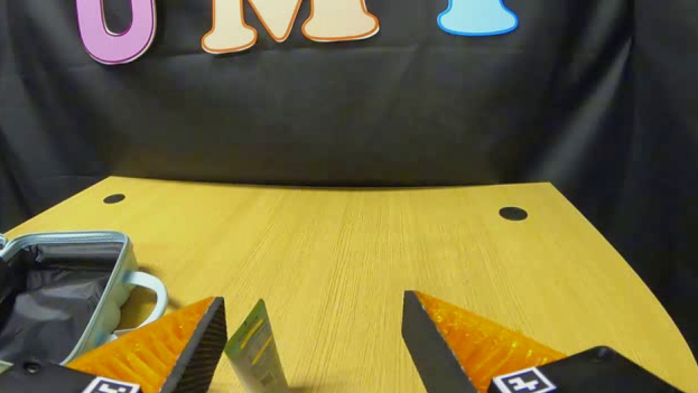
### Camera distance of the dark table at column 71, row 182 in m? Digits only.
dark table not found

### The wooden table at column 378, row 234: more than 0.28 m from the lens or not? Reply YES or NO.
YES

